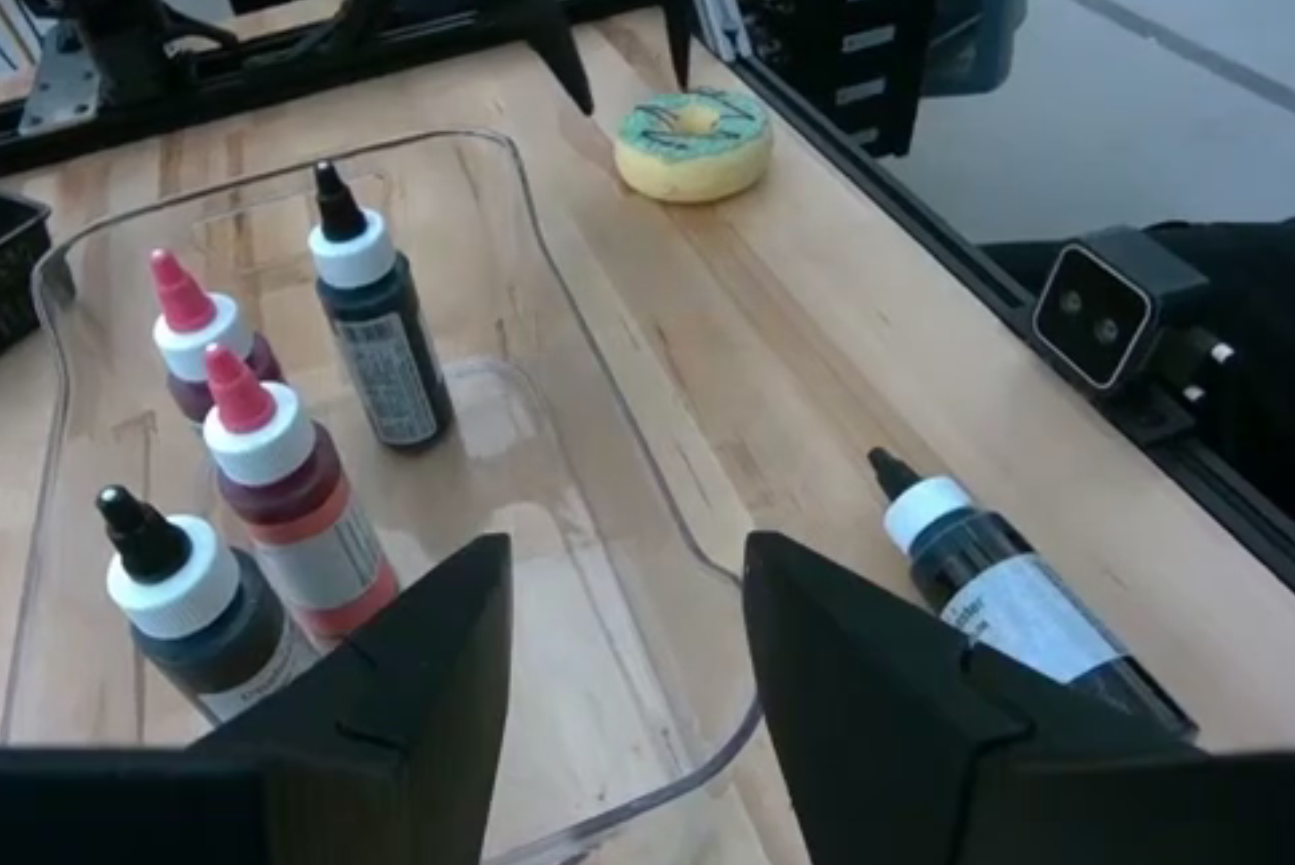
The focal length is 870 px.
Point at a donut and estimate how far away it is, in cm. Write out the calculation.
Location: (694, 145)
Endpoints: (616, 145), (771, 145)
Size in the image = 771 - 616 = 155 px
Actual size ≈ 8.1 cm
Distance = focal length * actual size / size in the image = 870 * 8.1 / 155 = 45.5 cm
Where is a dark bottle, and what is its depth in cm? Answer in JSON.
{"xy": [218, 636], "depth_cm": 21.4}
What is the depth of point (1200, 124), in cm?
181.5
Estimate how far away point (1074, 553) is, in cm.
28.8
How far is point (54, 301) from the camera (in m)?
0.447
